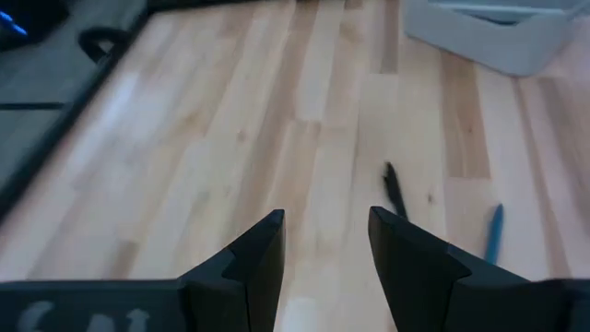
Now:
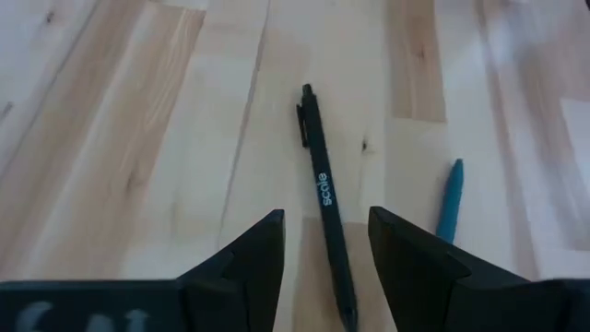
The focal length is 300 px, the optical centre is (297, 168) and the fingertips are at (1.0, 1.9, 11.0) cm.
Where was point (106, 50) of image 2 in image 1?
[271, 152]
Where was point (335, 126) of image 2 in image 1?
[408, 187]
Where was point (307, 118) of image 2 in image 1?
[389, 184]
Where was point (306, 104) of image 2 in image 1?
[389, 175]
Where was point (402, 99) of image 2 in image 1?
[455, 164]
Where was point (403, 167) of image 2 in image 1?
[458, 212]
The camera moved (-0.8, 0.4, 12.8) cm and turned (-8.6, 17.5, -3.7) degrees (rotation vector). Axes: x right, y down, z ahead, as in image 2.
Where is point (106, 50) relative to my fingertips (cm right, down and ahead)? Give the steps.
Same point in image 1: (271, 152)
Lens distortion: small
Without the rotation = (271, 152) rotated by (8.6, -17.5, 3.7) degrees = (174, 98)
Shift in x = 174 - 106 = 68 px
Pixels from centre = 174 - 297 = -123 px
Depth = (focal length × move right - pixels from centre × move ahead) / shift = (300 × (-0.8) - (-123) × 12.8) / 68 = (-240 - (-1574.4)) / 68 = 1334.4 / 68 = 19.6 cm
Right of the camera ≈ -12.7 cm
Down from the camera ≈ -7.9 cm
From the fingertips = (right, down, depth) - fingertips = (-12.7, -7.9, 19.6) - (1.0, 1.9, 11.0) = (-13.7, -9.8, 8.6) cm
Between the fingers? no
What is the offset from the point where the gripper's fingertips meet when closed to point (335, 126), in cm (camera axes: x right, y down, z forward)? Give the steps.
Same point in image 1: (408, 187)
Lens distortion: small
Without the rotation = (408, 187) rotated by (8.6, -17.5, 3.7) degrees = (312, 146)
Shift in x = 312 - 335 = -23 px
Pixels from centre = 312 - 297 = 15 px
Depth = (focal length × move right - pixels from centre × move ahead) / shift = (300 × (-0.8) - 15 × 12.8) / (-23) = (-240 - 192) / (-23) = -432 / (-23) = 18.8 cm
Right of the camera = (x - centre x) × depth / focal length = (335 - 297) × 18.8 / 300 = 2.4 cm
Down from the camera = (y - centre y) × depth / focal length = (126 - 168) × 18.8 / 300 = -2.6 cm
From the fingertips = (right, down, depth) - fingertips = (2.4, -2.6, 18.8) - (1.0, 1.9, 11.0) = (1.4, -4.5, 7.8) cm
Between the fingers? no
